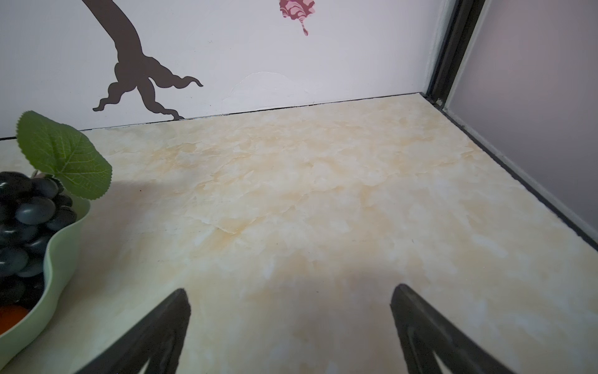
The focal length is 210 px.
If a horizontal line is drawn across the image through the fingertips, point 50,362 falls below it.
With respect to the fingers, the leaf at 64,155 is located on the left.
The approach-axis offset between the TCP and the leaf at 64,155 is 10 cm.
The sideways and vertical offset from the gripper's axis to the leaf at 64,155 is 18 cm left and 3 cm up.
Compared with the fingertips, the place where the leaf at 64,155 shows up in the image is higher.
